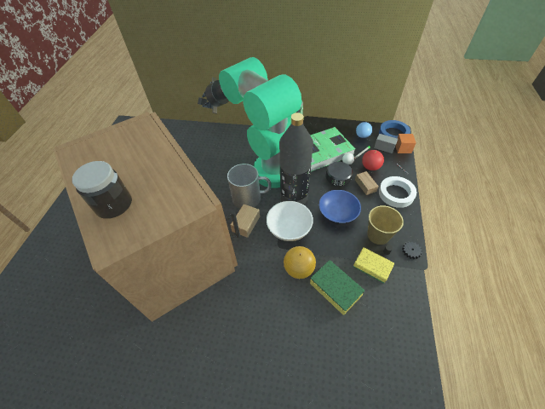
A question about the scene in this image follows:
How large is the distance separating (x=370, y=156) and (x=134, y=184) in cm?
71.5

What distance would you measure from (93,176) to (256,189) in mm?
460

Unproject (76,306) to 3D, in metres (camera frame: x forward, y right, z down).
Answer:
(0.786, -0.504, 0.262)

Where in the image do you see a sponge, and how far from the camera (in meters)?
(336,287), 0.759 meters

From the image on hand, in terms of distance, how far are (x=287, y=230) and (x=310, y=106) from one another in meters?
0.727

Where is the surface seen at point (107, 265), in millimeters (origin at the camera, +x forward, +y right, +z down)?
(540, -291, 107)

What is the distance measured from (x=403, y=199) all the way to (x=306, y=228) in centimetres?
31.4

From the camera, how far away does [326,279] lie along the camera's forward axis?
2.532 ft

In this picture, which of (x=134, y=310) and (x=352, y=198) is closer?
(x=134, y=310)

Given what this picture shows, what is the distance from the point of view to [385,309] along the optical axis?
0.756 m

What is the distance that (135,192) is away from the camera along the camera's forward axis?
0.641 m

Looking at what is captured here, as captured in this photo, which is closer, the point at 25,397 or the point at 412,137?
the point at 25,397

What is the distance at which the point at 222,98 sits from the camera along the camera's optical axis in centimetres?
107.4

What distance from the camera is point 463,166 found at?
2.047 m

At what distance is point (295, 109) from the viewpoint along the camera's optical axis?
83.2 cm

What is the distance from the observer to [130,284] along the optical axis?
0.609m

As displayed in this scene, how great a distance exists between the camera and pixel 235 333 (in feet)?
2.403

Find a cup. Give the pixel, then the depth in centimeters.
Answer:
(384, 223), 88.4 centimeters

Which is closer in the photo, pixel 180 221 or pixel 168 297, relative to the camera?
pixel 180 221
